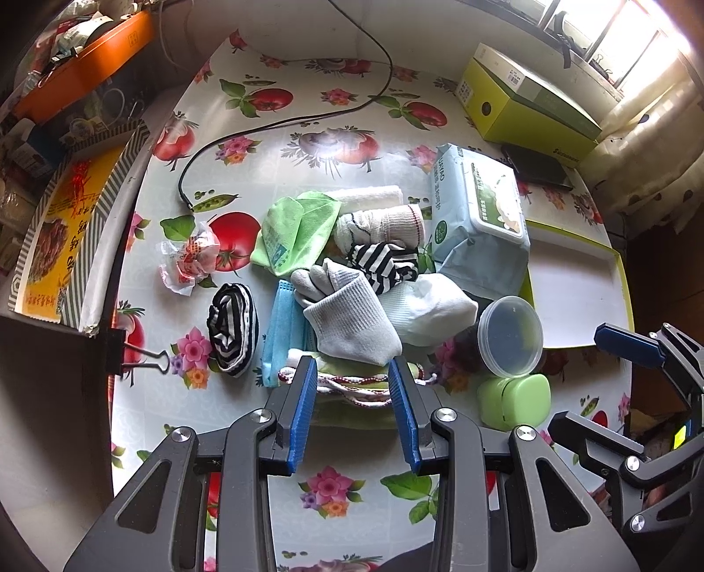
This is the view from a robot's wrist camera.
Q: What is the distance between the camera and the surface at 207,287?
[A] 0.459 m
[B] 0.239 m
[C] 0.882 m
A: B
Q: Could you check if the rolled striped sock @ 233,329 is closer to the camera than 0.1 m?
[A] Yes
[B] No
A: B
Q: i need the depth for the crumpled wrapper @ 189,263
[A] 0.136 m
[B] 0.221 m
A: B
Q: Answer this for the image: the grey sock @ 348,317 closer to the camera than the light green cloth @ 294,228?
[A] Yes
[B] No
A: A
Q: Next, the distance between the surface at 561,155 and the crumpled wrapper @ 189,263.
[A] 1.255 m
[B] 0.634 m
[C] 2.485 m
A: B
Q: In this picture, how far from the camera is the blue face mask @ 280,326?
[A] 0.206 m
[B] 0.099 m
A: A
